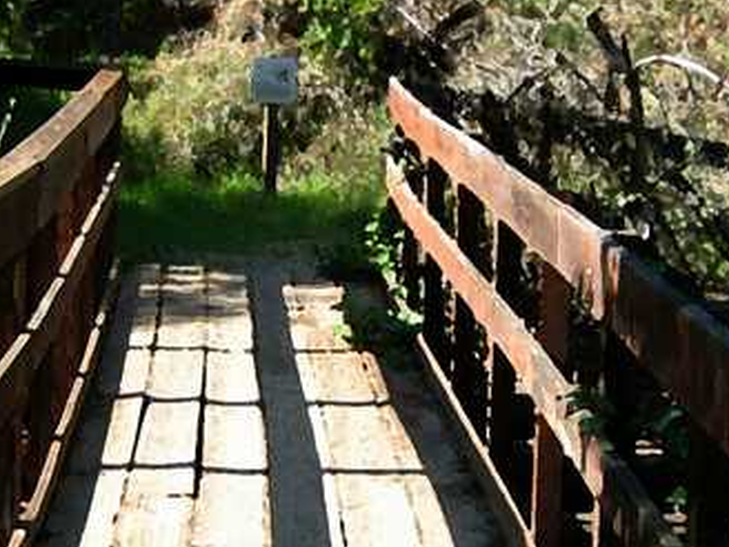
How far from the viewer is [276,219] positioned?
15.7 metres

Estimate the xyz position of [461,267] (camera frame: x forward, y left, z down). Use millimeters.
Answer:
(7139, -334, -19)

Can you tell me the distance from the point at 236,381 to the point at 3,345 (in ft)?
9.71

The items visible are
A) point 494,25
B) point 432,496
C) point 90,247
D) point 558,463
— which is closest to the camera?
point 558,463

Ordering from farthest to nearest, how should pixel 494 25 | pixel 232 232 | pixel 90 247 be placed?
pixel 494 25 → pixel 232 232 → pixel 90 247

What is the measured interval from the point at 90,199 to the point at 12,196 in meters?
4.22

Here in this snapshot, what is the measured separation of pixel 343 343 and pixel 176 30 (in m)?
12.6

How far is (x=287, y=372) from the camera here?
8.88 metres

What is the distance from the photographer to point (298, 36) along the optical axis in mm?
20569

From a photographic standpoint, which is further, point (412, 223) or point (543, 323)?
point (412, 223)

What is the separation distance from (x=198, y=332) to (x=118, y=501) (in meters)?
3.69

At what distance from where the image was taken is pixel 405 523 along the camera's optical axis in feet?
20.2

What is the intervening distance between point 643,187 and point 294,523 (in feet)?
6.99

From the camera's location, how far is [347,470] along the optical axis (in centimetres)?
687

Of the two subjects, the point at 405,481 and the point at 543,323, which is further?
the point at 405,481

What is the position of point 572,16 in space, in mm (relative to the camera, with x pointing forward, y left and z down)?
(18591, -1870, -2310)

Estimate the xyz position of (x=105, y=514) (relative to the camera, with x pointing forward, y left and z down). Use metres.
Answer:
(6.15, 0.77, 0.72)

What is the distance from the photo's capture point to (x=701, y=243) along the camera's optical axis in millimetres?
8341

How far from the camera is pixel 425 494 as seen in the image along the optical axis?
21.5 feet

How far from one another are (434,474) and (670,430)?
6.61 feet

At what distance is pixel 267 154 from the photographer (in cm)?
1720

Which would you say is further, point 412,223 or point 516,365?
point 412,223

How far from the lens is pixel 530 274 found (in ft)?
28.4
